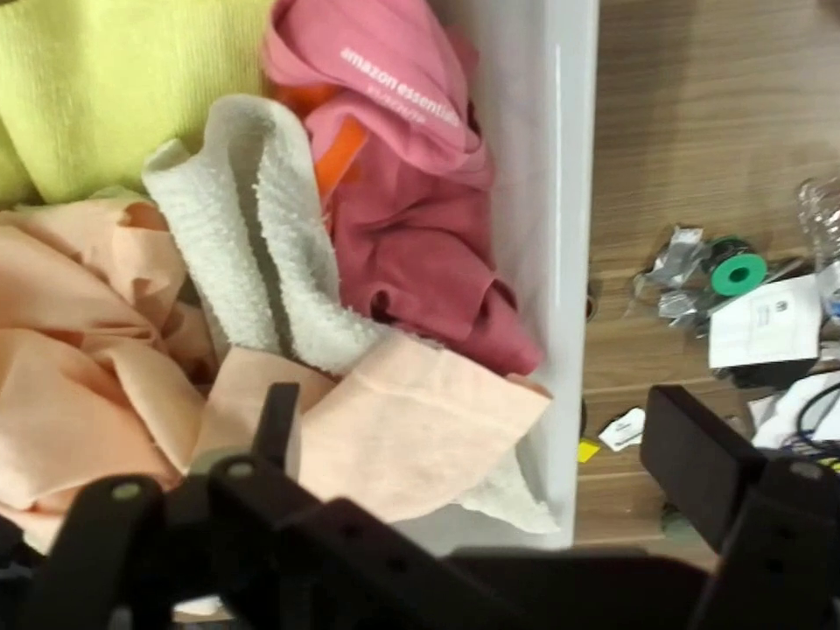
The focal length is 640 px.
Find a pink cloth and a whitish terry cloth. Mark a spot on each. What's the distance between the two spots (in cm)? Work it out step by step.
Pink cloth: at (372, 46), depth ~ 21.2 cm
Whitish terry cloth: at (235, 195), depth ~ 22.3 cm
Gap across the image ~ 6.7 cm
Depth gap = 22.3 - 21.2 = 1.1 cm
Total distance = sqrt(gap across the image**2 + depth gap**2) = sqrt(6.7**2 + 1.1**2) = 6.8 cm
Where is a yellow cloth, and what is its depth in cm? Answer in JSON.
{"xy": [108, 73], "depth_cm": 24.0}
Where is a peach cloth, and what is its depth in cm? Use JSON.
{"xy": [57, 357], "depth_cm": 25.5}
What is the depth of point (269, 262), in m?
0.243
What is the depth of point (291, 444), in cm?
13.1
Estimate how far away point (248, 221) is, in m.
0.238
